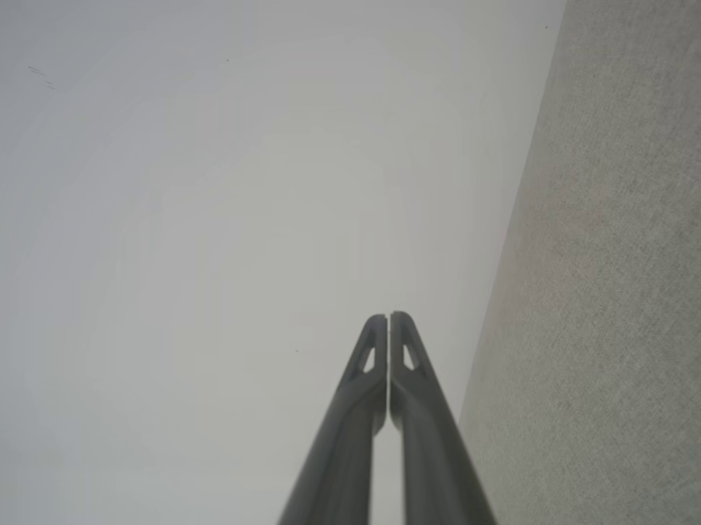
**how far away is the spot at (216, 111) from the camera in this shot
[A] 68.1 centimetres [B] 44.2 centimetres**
[B]

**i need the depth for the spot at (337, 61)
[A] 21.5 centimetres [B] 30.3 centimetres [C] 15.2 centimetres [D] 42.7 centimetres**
[D]

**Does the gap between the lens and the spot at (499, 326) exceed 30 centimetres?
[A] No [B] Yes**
[B]

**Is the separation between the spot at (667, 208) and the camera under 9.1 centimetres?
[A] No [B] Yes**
[A]

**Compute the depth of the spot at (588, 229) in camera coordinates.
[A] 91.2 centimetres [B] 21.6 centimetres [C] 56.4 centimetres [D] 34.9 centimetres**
[B]

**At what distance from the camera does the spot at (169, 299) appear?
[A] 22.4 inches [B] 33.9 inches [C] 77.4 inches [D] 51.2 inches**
[A]

